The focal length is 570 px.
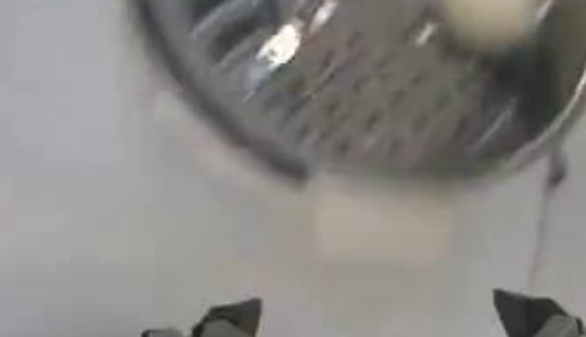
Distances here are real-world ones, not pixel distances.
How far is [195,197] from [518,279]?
12.83 inches

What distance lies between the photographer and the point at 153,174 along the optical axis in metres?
0.453

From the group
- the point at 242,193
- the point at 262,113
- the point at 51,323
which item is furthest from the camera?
the point at 242,193

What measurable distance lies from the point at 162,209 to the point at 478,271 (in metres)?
0.298

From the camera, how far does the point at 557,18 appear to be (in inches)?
14.20

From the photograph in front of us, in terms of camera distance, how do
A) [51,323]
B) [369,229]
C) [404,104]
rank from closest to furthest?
1. [369,229]
2. [404,104]
3. [51,323]

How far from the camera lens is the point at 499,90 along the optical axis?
0.378 meters

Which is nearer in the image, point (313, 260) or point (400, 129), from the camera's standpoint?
point (400, 129)

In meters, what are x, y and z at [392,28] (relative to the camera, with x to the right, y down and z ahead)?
(0.064, -0.090, 0.364)

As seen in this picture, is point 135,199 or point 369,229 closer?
point 369,229

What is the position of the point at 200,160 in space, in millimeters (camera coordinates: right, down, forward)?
(-71, -6, 465)

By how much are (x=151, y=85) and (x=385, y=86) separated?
0.195 metres

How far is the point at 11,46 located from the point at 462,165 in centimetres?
33.1

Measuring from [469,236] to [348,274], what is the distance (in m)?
0.132

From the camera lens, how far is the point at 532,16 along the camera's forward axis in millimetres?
358

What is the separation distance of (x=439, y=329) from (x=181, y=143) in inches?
11.15

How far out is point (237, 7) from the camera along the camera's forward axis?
33.1cm

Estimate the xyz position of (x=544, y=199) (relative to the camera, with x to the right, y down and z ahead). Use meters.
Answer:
(0.262, 0.032, 0.570)

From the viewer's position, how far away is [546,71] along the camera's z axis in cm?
35.7

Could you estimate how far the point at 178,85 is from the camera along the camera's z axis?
1.033 ft

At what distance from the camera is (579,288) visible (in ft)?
1.642

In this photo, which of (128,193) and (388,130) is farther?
(128,193)

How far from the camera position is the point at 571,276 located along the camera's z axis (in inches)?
20.24
